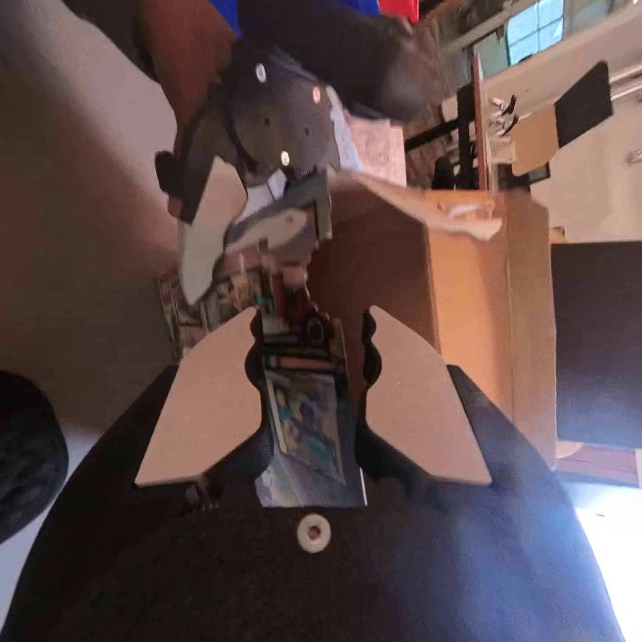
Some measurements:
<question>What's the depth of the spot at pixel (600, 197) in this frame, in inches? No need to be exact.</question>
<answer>The spot at pixel (600, 197) sits about 149 in away.</answer>
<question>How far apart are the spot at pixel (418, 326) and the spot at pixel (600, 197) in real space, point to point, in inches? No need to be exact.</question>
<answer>Best guess: 206 in.</answer>
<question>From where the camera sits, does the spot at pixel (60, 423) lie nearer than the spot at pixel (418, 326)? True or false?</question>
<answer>false</answer>
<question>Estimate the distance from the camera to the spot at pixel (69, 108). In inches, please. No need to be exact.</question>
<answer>About 10 in from the camera.</answer>
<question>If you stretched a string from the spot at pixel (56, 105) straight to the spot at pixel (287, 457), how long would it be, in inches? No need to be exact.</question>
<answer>About 14 in apart.</answer>
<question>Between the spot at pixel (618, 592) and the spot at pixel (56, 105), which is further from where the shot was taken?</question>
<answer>The spot at pixel (618, 592) is further away.</answer>
